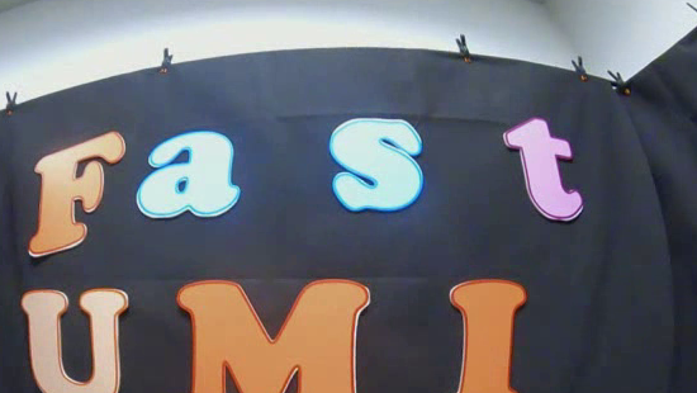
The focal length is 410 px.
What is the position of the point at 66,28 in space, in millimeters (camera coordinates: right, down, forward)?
(-860, -746, 1064)

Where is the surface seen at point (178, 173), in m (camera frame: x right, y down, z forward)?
(-0.339, -0.069, 0.803)

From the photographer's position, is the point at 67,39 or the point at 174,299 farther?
the point at 67,39

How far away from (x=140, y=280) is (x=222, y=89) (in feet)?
1.681

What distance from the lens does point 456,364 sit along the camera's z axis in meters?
0.686

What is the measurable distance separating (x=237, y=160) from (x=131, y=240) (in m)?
0.284

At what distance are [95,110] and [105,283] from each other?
0.503 meters

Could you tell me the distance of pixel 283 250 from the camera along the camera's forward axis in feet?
2.455

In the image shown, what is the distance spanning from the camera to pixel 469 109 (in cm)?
88.5

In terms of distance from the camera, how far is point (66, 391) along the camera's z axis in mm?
626

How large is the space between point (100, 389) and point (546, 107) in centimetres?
122.6

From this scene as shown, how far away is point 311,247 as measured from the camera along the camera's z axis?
2.465ft

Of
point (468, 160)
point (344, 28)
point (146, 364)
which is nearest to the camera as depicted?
point (146, 364)

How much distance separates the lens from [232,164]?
81.2 centimetres

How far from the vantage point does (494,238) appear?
0.777m

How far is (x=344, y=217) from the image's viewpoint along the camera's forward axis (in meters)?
0.775

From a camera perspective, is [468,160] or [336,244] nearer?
[336,244]

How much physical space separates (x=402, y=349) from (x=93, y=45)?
126.0 cm

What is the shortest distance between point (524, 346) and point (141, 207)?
2.702 ft

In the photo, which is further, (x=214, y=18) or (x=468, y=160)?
(x=214, y=18)

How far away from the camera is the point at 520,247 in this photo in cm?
77.4

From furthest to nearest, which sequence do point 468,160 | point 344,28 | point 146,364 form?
point 344,28 > point 468,160 > point 146,364

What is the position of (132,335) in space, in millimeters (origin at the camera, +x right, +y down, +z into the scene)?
(-416, 290, 678)
